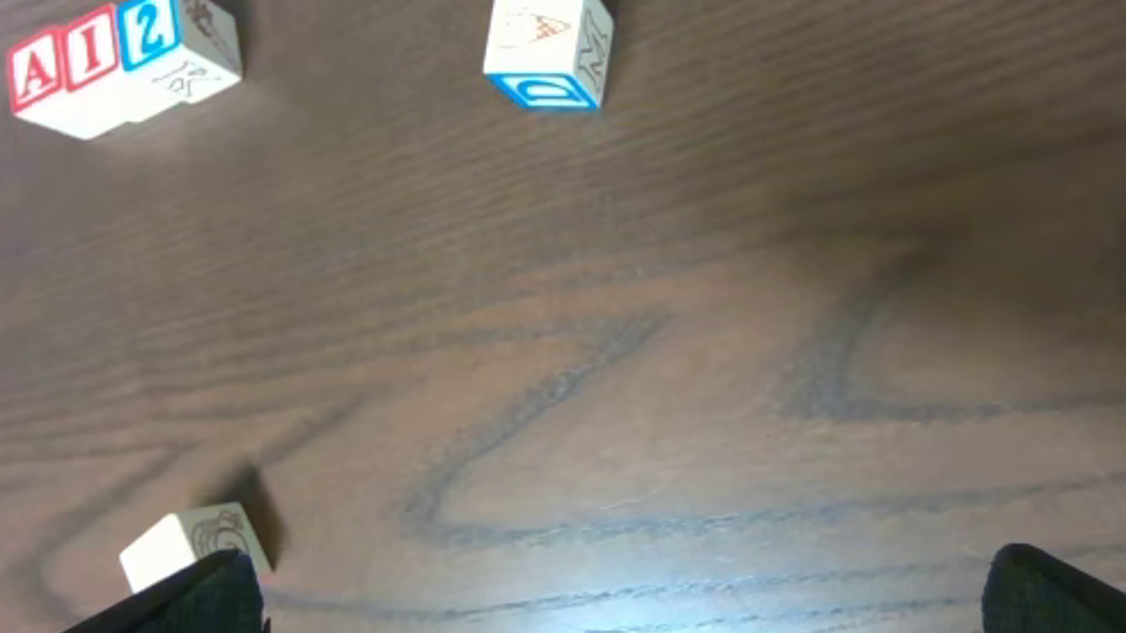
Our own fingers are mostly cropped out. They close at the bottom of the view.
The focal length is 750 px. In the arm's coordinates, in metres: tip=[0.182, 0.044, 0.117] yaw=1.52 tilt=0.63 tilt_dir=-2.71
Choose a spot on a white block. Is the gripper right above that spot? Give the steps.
White block: pixel (551, 37)
Going straight down, the gripper lands at: (757, 504)
Error right in the picture ≈ -0.054 m
Error up in the picture ≈ 0.137 m
Picture right, in the arm's axes = (cos(yaw), sin(yaw)) = (cos(1.52), sin(1.52)) = (0.051, 0.999)
Picture up, in the arm's axes = (-sin(yaw), cos(yaw)) = (-0.999, 0.051)
Move = error right × picture right + error up × picture up = -0.054 × (0.051, 0.999) + 0.137 × (-0.999, 0.051) = (-0.140, -0.047) m
New position = tip + move = (0.182, 0.044) + (-0.140, -0.047) = (0.042, -0.003) m
Length of the move = √((-0.140)² + (-0.047)²) = 0.148 m
Lined up (within 0.02 m)? 0.148 ≥ 0.02, so no
